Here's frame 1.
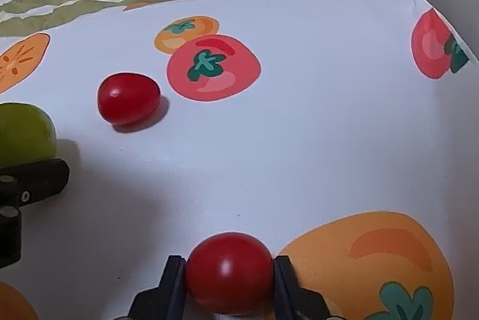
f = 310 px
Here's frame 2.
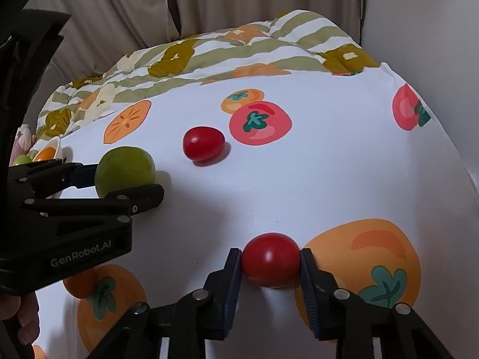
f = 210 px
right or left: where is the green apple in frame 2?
Left.

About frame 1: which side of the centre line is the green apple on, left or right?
Left.

